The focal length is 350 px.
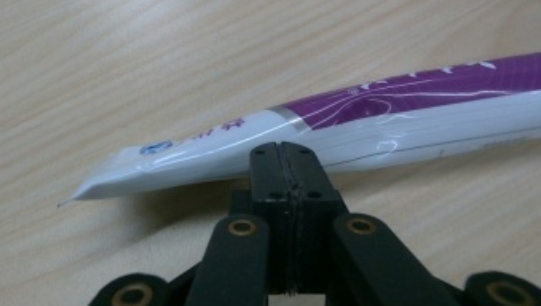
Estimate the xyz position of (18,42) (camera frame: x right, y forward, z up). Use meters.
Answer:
(-0.128, 0.168, 0.057)

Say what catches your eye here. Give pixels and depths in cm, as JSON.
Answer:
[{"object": "tube", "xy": [407, 112], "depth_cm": 12.5}]

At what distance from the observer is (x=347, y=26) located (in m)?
0.166

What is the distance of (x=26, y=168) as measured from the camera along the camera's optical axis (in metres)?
0.141

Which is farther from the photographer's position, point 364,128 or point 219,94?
point 219,94

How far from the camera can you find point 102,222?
0.131 meters

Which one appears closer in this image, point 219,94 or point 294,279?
point 294,279

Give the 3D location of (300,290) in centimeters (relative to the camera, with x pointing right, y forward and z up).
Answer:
(0.7, 8.0, -3.2)

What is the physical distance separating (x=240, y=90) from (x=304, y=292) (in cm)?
9.6

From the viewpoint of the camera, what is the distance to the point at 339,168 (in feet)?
0.355

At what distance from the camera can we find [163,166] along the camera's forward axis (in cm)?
9.6

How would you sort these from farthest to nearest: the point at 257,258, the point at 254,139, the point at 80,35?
1. the point at 80,35
2. the point at 254,139
3. the point at 257,258

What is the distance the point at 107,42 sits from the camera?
166mm

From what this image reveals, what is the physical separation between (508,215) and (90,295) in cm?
15.4

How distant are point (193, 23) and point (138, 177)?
0.104 m

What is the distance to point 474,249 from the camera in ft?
0.411

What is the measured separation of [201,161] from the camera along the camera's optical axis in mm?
98
